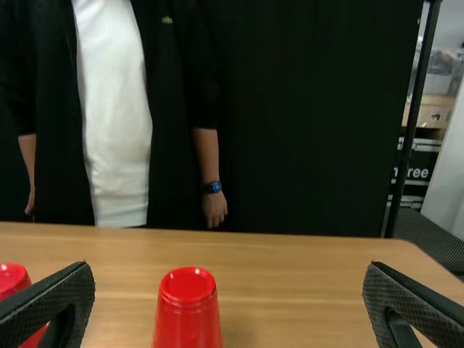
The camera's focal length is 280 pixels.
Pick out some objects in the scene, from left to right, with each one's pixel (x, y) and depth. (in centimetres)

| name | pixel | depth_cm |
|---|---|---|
| red plastic cup | [188, 316] | 28.8 |
| blue wristwatch | [215, 186] | 73.0 |
| black curtain | [315, 90] | 75.6 |
| brown cardboard box | [436, 110] | 207.9 |
| black mesh chair | [445, 248] | 148.5 |

